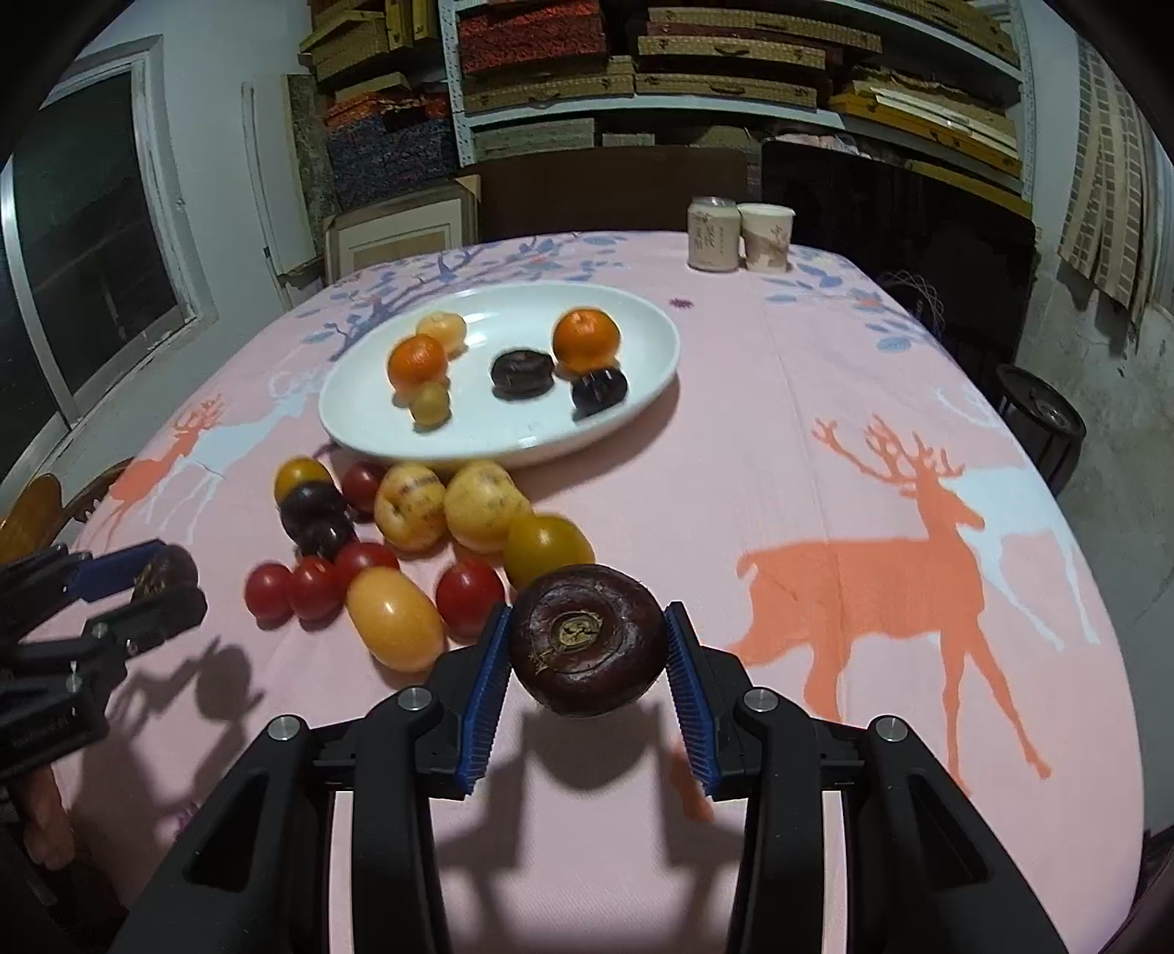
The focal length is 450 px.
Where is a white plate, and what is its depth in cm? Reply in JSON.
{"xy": [507, 316], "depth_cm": 37.7}
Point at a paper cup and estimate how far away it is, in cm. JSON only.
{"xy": [764, 223], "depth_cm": 43.0}
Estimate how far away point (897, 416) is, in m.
0.258
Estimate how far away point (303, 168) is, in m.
1.066
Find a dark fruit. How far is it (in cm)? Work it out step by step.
Pixel: (588, 637)
Endpoints: (512, 664), (662, 614)
Apparent span = sqrt((662 - 512)^2 + (664 - 614)^2) = 158 px
True span: about 3.9 cm
Distance from the camera = focal length * true span / apparent span = 450 * 3.9 / 158 = 11.1 cm
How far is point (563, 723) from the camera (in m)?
0.151
